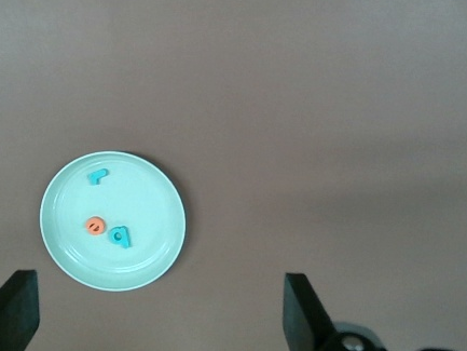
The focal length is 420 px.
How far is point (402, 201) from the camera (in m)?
0.577
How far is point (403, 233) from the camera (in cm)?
58.4
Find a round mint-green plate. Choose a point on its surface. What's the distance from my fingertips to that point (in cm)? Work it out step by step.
Where the fingertips would meet: pixel (165, 282), depth ≈ 16.4 cm
Round mint-green plate: pixel (136, 198), depth ≈ 57.8 cm
Forward = object depth - fingertip depth = 57.8 - 16.4 = 41.4 cm
Right of the fingertips ≈ -6.7 cm
Down from the fingertips ≈ 3.4 cm
Distance = √(forward² + right² + down²) = √(41.4² + (-6.7)² + 3.4²) = 42.1 cm
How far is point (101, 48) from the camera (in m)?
0.554
